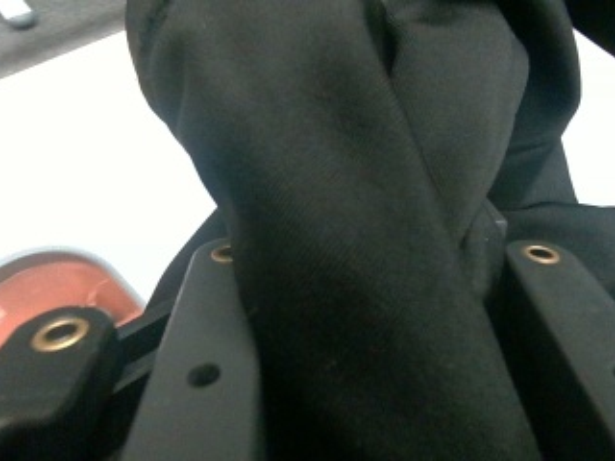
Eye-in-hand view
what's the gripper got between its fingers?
some dark fabric
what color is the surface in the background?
plain white
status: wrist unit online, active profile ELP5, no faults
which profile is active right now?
the active profile is ELP5.
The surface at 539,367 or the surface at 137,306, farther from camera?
surface at 137,306
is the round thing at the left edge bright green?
no, it's orange-red
